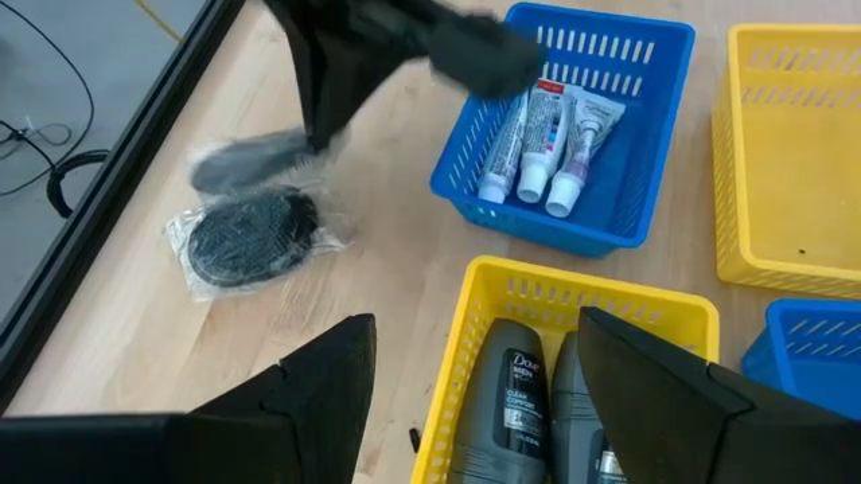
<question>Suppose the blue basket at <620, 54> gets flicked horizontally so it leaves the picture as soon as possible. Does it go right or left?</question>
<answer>Right.</answer>
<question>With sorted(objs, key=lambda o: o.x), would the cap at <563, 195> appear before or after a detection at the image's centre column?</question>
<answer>After.</answer>
